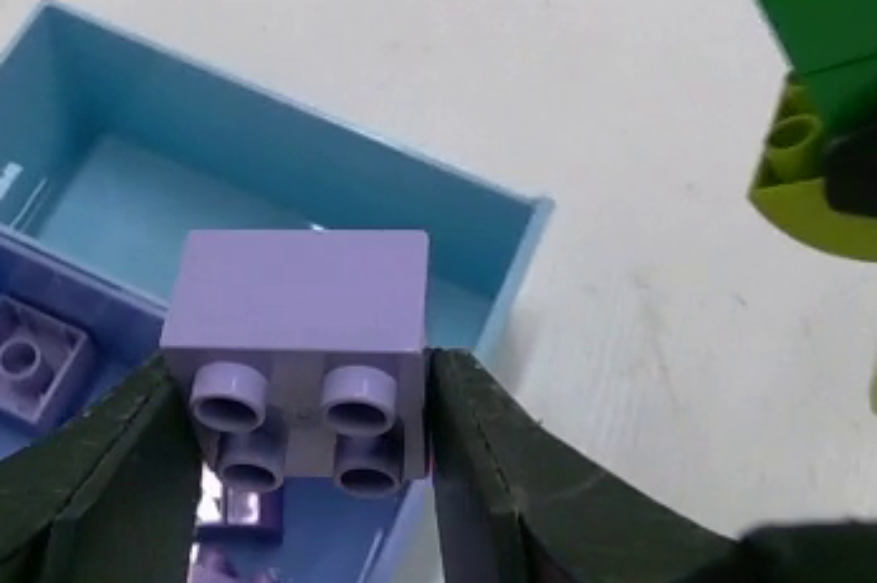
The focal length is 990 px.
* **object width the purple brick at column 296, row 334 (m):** 0.031
